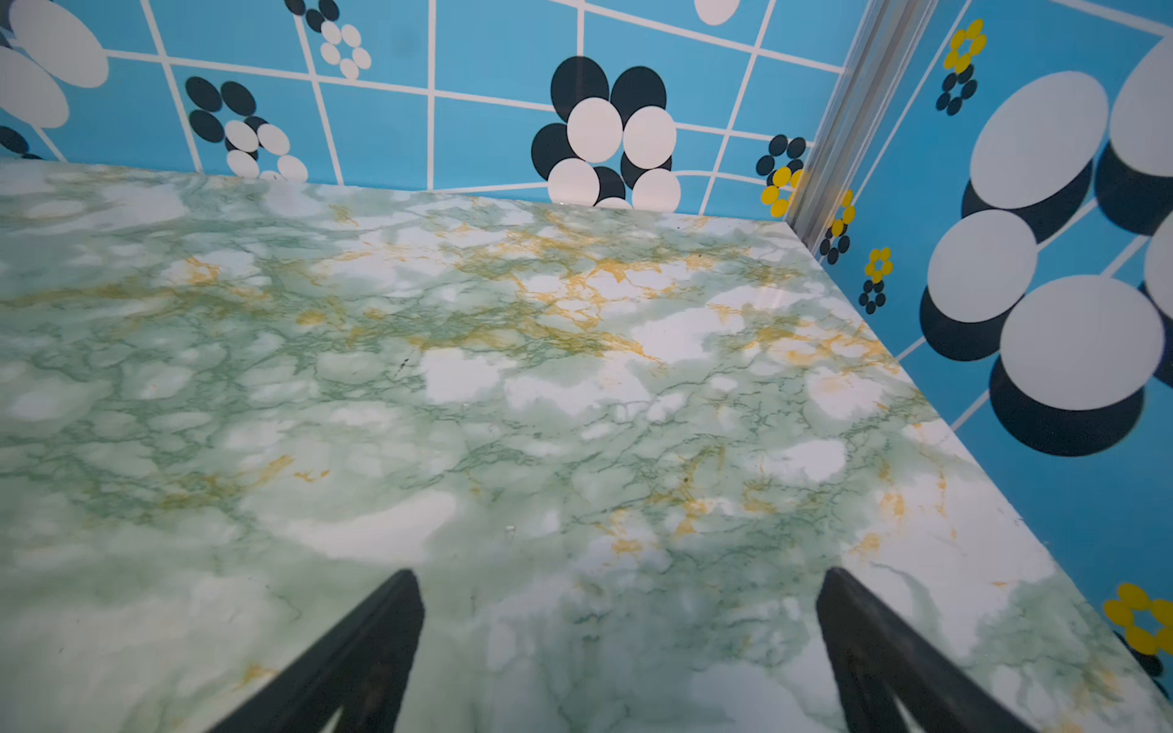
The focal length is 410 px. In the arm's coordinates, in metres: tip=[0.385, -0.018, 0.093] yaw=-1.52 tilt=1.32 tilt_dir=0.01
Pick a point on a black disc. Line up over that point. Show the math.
Black disc: at (580, 80)
Spot straight below the gripper: (579, 686)
Error right in the image ≈ -0.034 m
Error up in the image ≈ 0.400 m
Image right, in the arm's axes = (cos(yaw), sin(yaw)) = (cos(-1.52), sin(-1.52)) = (0.051, -0.999)
Image up, in the arm's axes = (-sin(yaw), cos(yaw)) = (0.999, 0.051)
Move = error right × image right + error up × image up = -0.034 × (0.051, -0.999) + 0.400 × (0.999, 0.051) = (0.398, 0.054) m
New position = tip + move = (0.385, -0.018) + (0.398, 0.054) = (0.783, 0.036) m
Distance to move = √(0.398² + 0.054²) = 0.402 m
Lined up before moving (within 0.02 m)? 0.402 ≥ 0.02, so no
